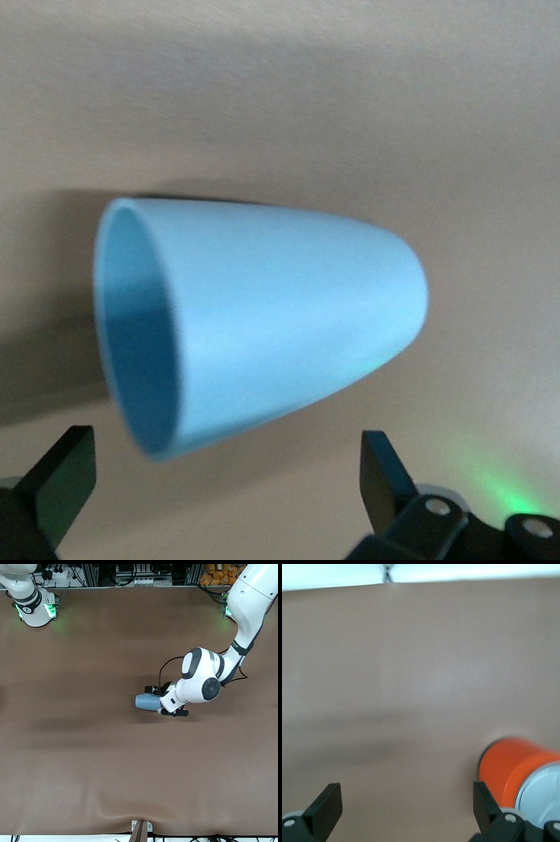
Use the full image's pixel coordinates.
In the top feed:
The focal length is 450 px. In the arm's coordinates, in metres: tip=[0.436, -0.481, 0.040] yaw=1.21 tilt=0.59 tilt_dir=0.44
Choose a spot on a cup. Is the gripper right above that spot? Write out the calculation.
Cup: at (265, 319)
Where the gripper would land: (189, 384)
Error right in the picture ≈ 0.003 m
Error up in the picture ≈ 0.073 m
Picture right, in the arm's axes = (cos(yaw), sin(yaw)) = (cos(1.21), sin(1.21)) = (0.353, 0.936)
Picture up, in the arm's axes = (-sin(yaw), cos(yaw)) = (-0.936, 0.353)
Move = error right * picture right + error up * picture up = 0.003 * (0.353, 0.936) + 0.073 * (-0.936, 0.353) = (-0.067, 0.029) m
New position = tip + move = (0.436, -0.481) + (-0.067, 0.029) = (0.369, -0.452) m
Length of the move = sqrt((-0.067)^2 + 0.029^2) = 0.073 m
Lined up (within 0.02 m)? 0.073 >= 0.02, so no
